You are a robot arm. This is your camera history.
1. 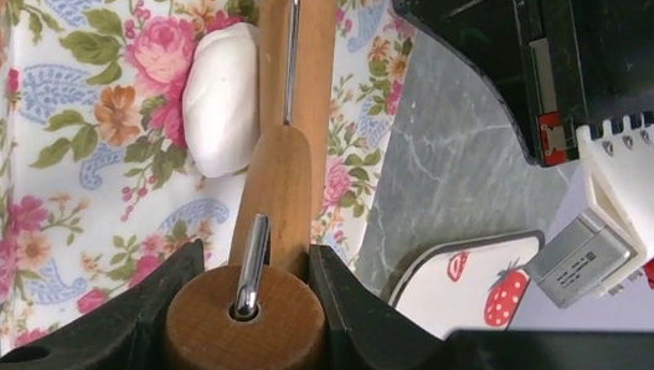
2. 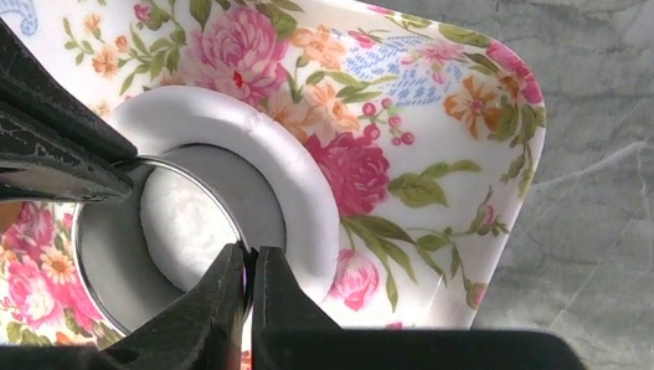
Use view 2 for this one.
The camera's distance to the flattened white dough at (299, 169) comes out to 150 mm.
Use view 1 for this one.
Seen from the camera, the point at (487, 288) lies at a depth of 570 mm.
